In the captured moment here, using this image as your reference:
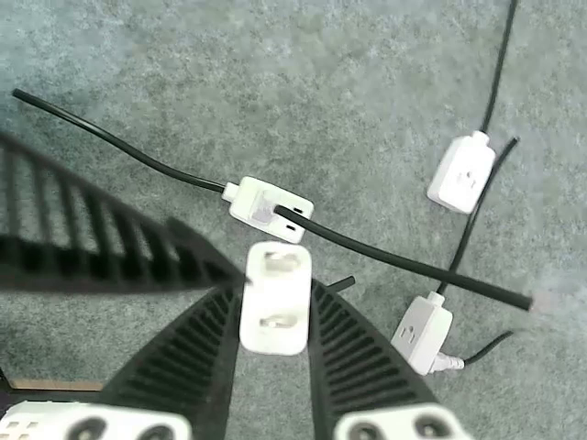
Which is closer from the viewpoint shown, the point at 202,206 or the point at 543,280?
the point at 202,206

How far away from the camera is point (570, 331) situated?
356 mm

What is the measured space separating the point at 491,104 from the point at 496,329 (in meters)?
0.179

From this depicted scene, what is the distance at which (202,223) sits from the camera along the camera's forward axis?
0.272 meters

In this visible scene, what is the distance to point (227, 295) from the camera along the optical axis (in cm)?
11.7

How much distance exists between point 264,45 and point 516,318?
0.288 metres

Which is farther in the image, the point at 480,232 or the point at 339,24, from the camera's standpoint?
the point at 480,232

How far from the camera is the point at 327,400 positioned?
0.275 feet

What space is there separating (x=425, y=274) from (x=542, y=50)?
252 mm

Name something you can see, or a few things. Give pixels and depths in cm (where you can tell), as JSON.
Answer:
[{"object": "white two-prong plug", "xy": [273, 323], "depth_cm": 11.2}, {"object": "white rectangular outlet socket", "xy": [268, 209]}, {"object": "grey carpeted table", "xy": [321, 74], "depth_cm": 28.2}]

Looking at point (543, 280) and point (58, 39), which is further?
point (543, 280)

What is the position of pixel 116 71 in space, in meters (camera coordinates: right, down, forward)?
(-0.113, -0.090, 0.251)

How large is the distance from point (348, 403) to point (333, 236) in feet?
0.401

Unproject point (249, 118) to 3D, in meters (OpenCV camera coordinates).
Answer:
(-0.035, -0.067, 0.273)

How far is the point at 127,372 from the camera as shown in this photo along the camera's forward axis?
86 mm

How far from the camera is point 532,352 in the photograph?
0.348m

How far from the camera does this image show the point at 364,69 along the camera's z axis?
289mm

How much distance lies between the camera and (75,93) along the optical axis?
0.247 metres
